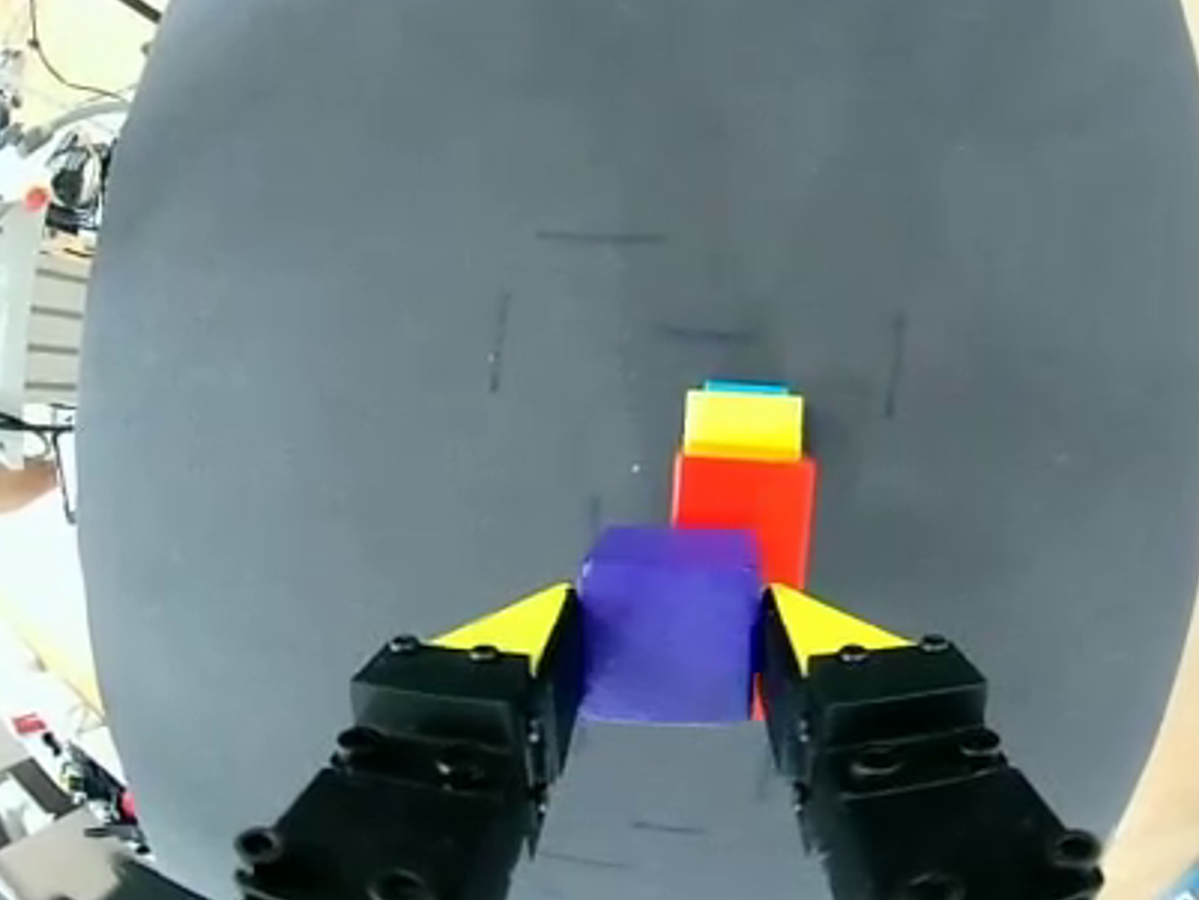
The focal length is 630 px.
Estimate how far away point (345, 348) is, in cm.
26.2
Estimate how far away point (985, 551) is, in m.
0.24
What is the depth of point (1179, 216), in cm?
23.9
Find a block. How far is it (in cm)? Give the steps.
Pixel: (722, 491)
Edge pixels: (671, 518), (811, 522)
Size in pixels = sqrt((811 - 671)**2 + (522 - 518)**2) = 140 px
True size ~ 3.0 cm
Distance = focal length * true size / size in pixels = 630 * 3.0 / 140 = 13.5 cm
